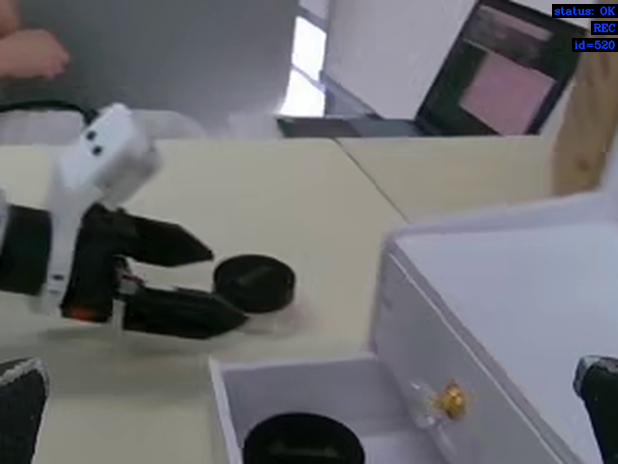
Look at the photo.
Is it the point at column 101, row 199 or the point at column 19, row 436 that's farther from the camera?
point at column 101, row 199
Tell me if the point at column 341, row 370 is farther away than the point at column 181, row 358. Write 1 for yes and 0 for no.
0
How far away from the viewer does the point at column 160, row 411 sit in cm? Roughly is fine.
42
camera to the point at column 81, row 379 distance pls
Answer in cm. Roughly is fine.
43
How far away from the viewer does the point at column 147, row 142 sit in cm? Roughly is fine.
43
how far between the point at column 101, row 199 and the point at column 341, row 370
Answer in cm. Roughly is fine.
16
